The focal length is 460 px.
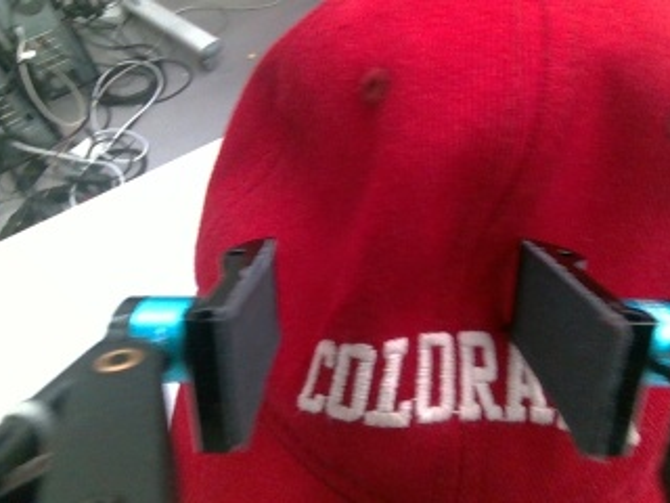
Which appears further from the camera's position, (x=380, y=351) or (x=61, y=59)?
(x=61, y=59)

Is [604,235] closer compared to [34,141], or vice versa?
[604,235]

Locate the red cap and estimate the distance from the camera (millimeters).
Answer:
(493, 158), 88 millimeters

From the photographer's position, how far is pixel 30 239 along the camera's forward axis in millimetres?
229

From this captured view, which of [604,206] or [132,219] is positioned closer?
[604,206]

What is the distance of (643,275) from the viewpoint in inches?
3.54

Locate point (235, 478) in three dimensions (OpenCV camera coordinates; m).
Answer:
(-0.023, 0.053, 0.106)

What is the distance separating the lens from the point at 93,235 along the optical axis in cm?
22.8

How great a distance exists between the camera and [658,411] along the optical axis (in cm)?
8.4

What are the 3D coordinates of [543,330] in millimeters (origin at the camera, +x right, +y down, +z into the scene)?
(36, 13, 76)

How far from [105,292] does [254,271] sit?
152 mm

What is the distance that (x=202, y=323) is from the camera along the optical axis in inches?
2.83

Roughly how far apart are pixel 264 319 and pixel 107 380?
0.101 feet

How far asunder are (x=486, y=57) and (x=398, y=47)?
0.059ft

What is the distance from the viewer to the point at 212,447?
0.248ft

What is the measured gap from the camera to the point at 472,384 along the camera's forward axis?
9.6 cm

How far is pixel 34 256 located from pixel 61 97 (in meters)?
1.246

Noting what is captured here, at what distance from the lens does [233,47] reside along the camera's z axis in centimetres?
136.0
